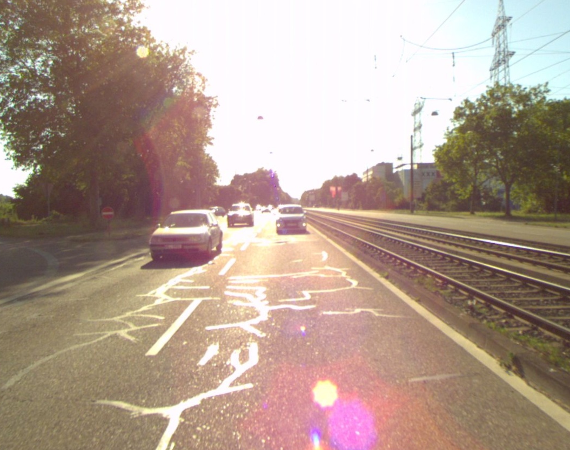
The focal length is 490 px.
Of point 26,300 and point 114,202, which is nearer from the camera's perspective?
point 26,300

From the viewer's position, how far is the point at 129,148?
117ft

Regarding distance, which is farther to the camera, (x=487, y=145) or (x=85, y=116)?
(x=487, y=145)

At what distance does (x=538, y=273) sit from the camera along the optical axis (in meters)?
11.8

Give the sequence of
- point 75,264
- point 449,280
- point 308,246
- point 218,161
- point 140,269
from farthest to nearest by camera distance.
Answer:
point 218,161 → point 308,246 → point 75,264 → point 140,269 → point 449,280

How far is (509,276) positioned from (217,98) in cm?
4034

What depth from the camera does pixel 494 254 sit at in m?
16.2

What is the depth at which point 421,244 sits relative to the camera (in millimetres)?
18366

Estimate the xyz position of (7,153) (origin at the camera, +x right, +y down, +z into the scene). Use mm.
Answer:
(-19788, -5136, 34687)

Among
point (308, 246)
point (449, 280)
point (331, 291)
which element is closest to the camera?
point (331, 291)

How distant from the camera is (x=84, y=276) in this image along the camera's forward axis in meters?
12.3

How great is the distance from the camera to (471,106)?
5136 centimetres

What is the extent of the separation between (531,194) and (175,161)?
5212 cm

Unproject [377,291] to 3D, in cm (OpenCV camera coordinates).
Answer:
(171, 121, 913)

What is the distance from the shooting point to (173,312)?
789 centimetres

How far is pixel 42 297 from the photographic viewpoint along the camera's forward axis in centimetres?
959

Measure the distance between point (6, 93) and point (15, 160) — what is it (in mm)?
6065

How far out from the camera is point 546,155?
46.4 m

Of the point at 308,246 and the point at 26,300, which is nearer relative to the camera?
the point at 26,300

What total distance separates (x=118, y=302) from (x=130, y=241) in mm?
14996

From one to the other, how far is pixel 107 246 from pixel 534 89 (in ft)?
154

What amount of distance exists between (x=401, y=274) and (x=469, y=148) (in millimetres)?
47584

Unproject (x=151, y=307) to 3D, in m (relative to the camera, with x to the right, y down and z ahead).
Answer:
(-2.23, 1.38, 8.26)
